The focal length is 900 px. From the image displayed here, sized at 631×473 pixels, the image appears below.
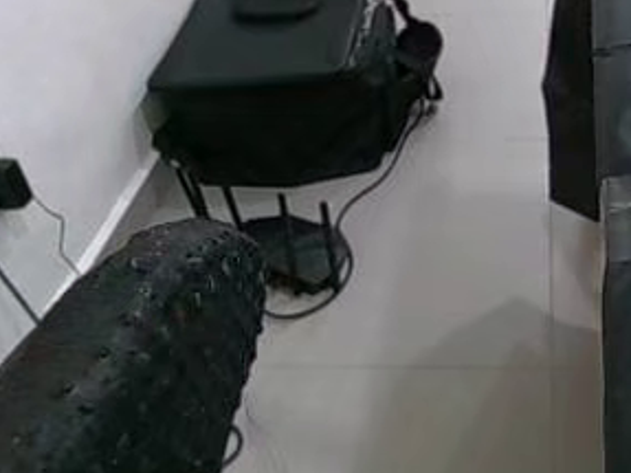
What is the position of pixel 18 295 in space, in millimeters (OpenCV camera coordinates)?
(-346, 68, 1144)

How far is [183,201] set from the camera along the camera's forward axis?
1.462m

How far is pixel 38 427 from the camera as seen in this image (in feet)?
0.225

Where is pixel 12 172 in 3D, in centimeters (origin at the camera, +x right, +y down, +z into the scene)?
(-33.8, -7.5, 108.1)

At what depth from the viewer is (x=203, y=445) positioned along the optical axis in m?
0.084

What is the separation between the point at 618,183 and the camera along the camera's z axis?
30.8 cm

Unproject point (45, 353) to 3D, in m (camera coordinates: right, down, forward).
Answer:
(-0.021, 0.009, 0.077)

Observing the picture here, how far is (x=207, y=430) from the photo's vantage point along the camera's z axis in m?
0.086

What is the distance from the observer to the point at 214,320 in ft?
0.298

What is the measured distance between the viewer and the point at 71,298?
3.39 inches

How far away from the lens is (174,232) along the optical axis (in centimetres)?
9.7

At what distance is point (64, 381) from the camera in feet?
0.238
